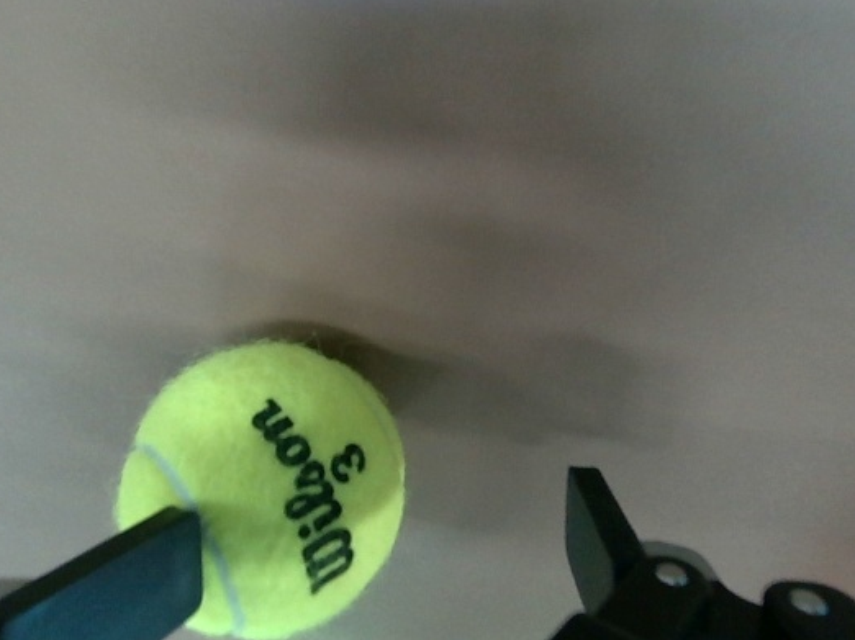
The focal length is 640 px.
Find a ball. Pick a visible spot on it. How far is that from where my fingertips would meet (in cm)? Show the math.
Where the fingertips would meet: at (386, 482), depth ≈ 16.4 cm
Ball: at (269, 441), depth ≈ 13.7 cm
Forward = object depth - fingertip depth = 13.7 - 16.4 = -2.7 cm
Right of the fingertips ≈ -2.4 cm
Down from the fingertips ≈ -1.9 cm
Straight-line distance = sqrt(forward^2 + right^2 + down^2) = sqrt((-2.7)^2 + (-2.4)^2 + (-1.9)^2) = 4.1 cm
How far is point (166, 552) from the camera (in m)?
0.128
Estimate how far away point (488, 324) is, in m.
0.167
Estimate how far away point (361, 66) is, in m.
0.139
